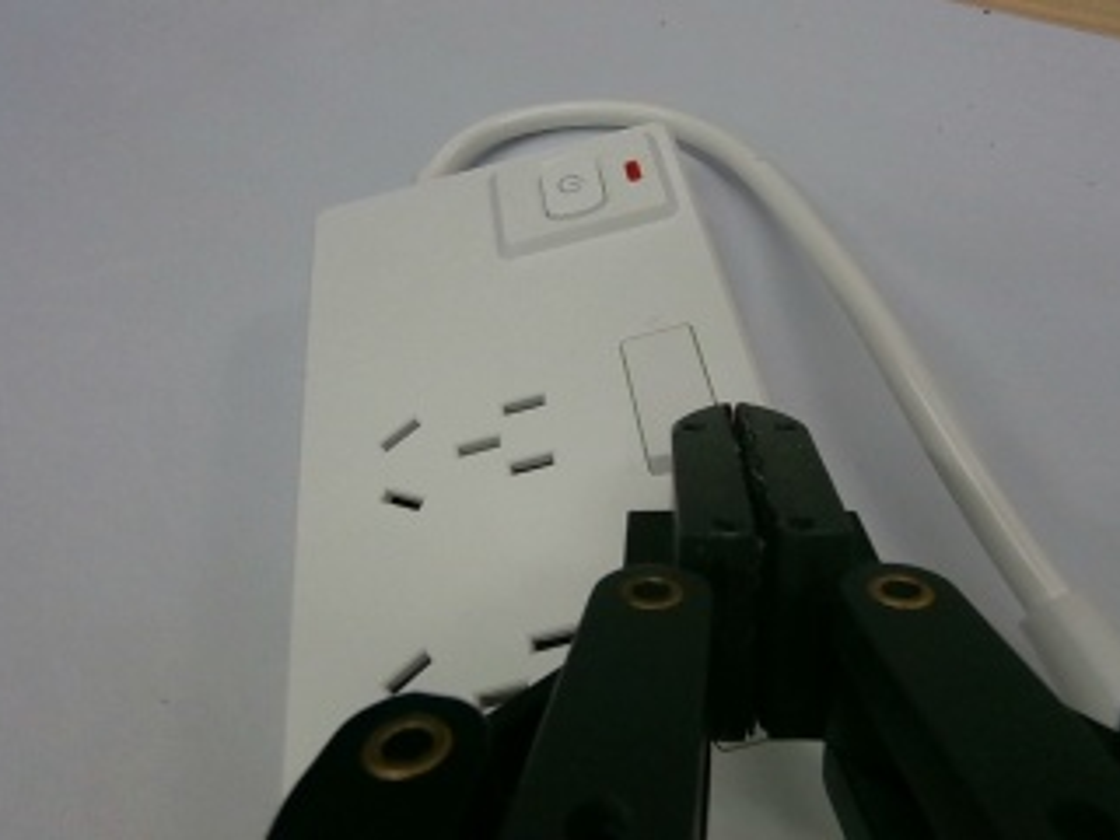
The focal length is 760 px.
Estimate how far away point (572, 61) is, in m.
0.236
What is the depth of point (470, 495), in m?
0.129
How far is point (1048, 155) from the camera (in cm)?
18.6
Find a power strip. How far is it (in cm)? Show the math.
Location: (526, 327)
Endpoints: (301, 499), (746, 351)
Span in pixels = sqrt((746 - 301)^2 + (499 - 351)^2) = 469 px
Real span: about 8.3 cm
Distance from the camera = focal length * real span / span in pixels = 760 * 8.3 / 469 = 13.4 cm
